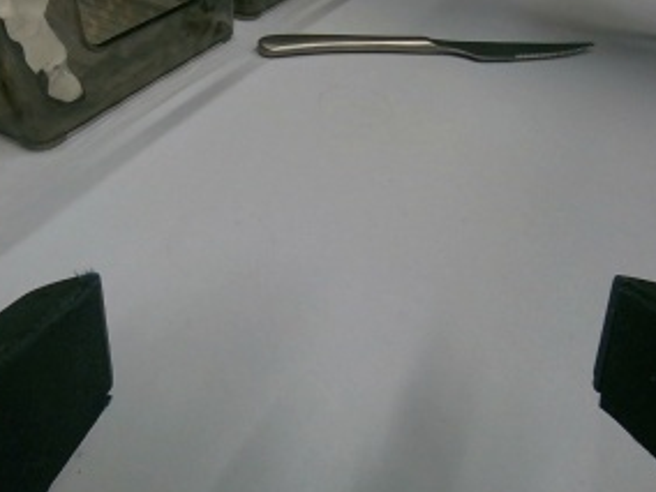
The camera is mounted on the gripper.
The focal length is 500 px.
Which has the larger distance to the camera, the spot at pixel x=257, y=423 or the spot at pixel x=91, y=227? the spot at pixel x=91, y=227
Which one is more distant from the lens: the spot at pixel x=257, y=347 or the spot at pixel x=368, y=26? the spot at pixel x=368, y=26
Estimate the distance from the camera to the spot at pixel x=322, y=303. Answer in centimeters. approximately 17.6 cm
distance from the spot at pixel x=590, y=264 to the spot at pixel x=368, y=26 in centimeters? approximately 21.7 cm
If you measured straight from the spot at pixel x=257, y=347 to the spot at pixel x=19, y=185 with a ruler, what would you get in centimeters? approximately 11.9 cm
